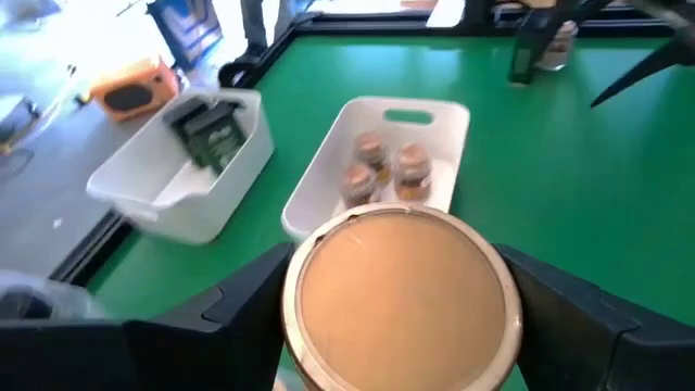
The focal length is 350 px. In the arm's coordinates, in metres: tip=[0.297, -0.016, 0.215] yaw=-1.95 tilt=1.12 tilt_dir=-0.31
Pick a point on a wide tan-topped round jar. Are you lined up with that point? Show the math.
Wide tan-topped round jar: at (401, 299)
Going straight down, the gripper lands at: (382, 260)
Error right in the image ≈ 0.004 m
Error up in the image ≈ -0.021 m
Image right, in the arm's axes = (cos(yaw), sin(yaw)) = (cos(-1.95), sin(-1.95)) = (-0.370, -0.929)
Image up, in the arm's axes = (-sin(yaw), cos(yaw)) = (0.929, -0.370)
Move = error right * image right + error up * image up = 0.004 * (-0.370, -0.929) + (-0.021) * (0.929, -0.370) = (-0.021, 0.004) m
Target = tip + move = (0.297, -0.016) + (-0.021, 0.004) = (0.276, -0.012) m
Distance to move = sqrt((-0.021)^2 + 0.004^2) = 0.021 m
Lined up (within 0.02 m)? 0.021 >= 0.02, so no
